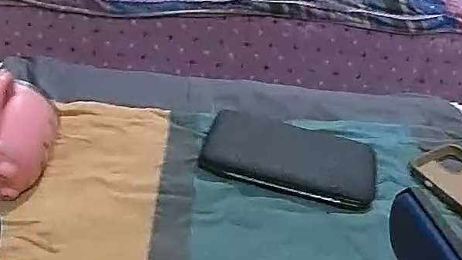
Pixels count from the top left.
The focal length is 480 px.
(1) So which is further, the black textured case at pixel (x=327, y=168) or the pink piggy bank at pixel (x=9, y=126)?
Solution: That's the black textured case.
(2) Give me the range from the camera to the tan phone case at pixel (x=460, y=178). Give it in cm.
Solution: The camera is 39.2 cm from the tan phone case at pixel (x=460, y=178).
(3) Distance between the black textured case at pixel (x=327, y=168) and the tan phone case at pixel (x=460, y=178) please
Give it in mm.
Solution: Around 141 mm.
